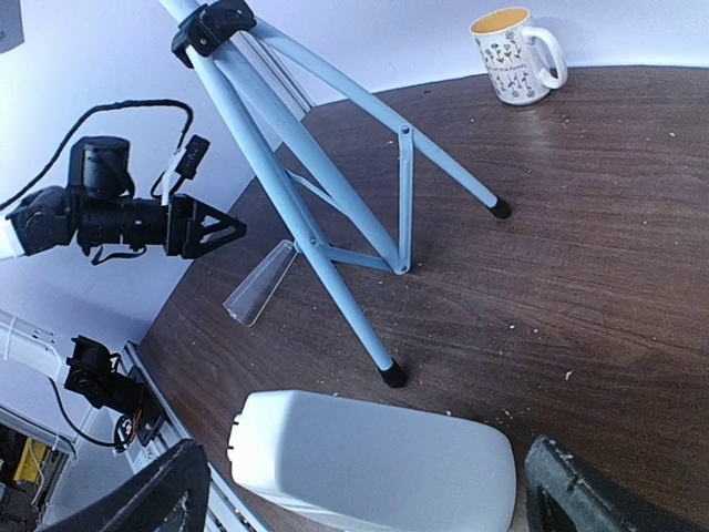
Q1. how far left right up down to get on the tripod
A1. Left by 0.090 m; up by 0.112 m

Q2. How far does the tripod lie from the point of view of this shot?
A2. 0.222 m

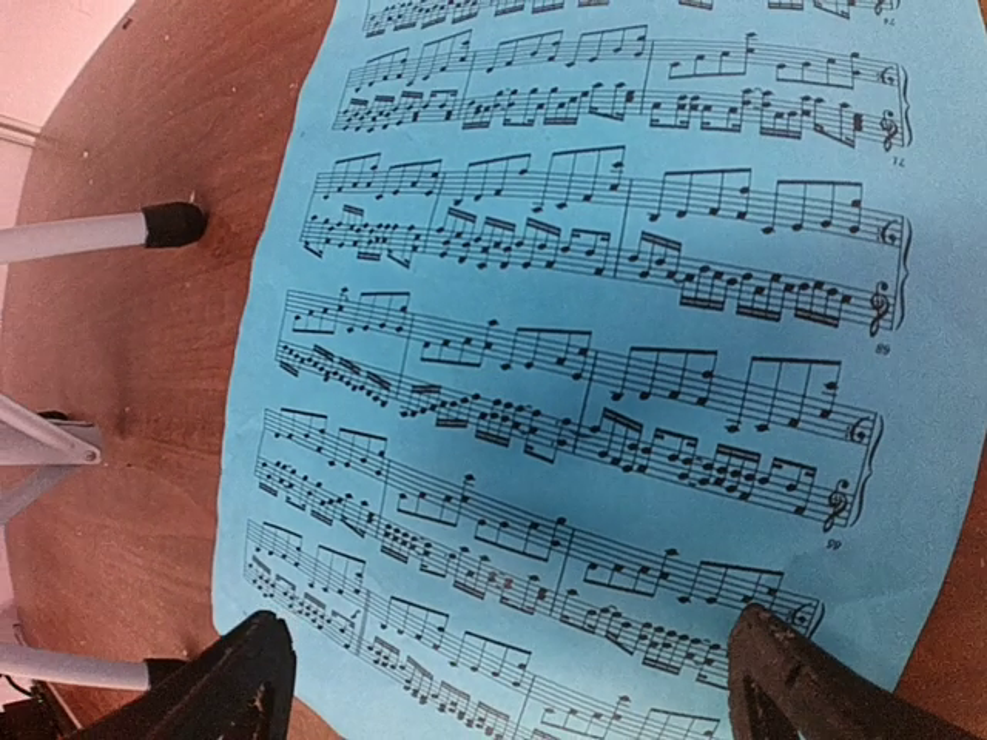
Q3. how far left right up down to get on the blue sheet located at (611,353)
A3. Right by 0.021 m; up by 0.046 m

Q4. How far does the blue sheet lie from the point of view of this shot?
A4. 0.109 m

